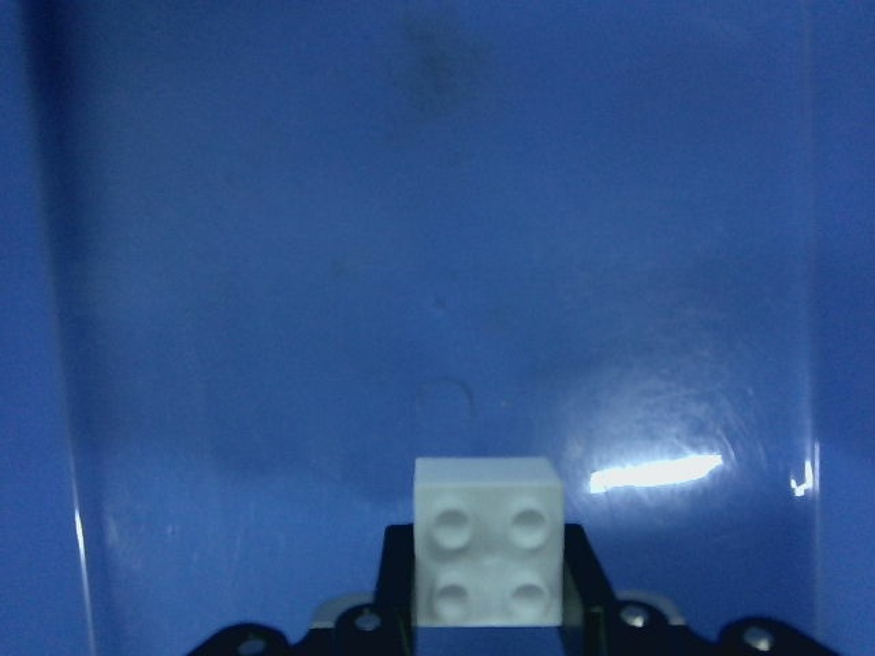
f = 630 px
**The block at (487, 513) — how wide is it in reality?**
Approximately 3.3 centimetres.

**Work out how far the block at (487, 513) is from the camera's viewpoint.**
Approximately 14.3 centimetres.

